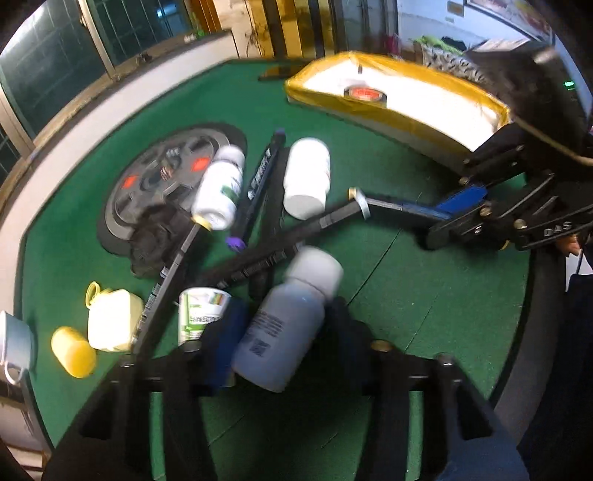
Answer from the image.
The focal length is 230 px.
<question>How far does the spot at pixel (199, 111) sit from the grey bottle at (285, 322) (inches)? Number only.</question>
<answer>15.6</answer>
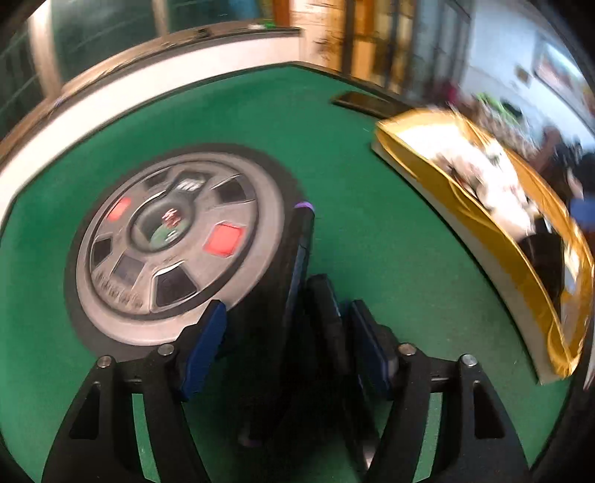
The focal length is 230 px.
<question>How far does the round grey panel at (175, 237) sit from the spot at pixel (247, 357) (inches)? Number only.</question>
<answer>3.9</answer>
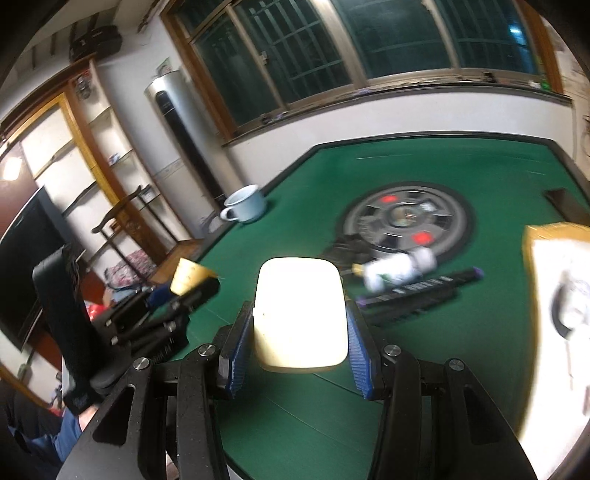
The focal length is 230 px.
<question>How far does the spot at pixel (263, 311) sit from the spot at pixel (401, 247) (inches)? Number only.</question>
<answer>9.2</answer>
